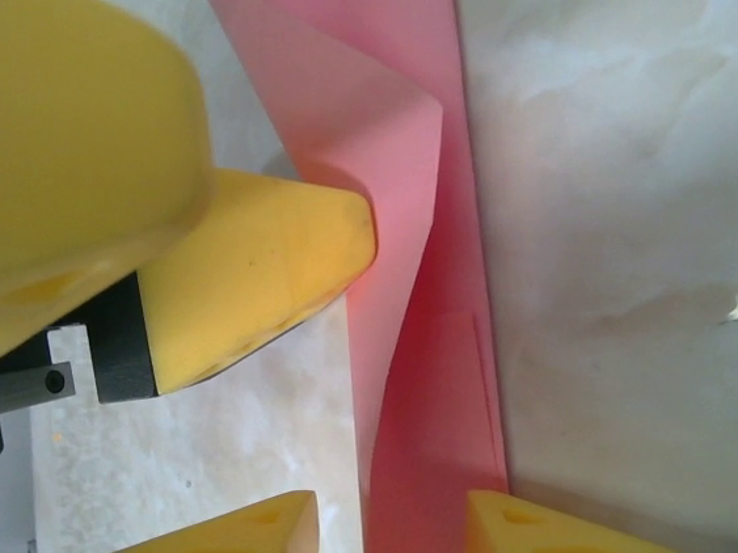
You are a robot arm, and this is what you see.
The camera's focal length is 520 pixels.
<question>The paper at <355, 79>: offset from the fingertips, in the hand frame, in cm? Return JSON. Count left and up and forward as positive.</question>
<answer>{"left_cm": 0.8, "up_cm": 7.1, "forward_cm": 5.1}</answer>
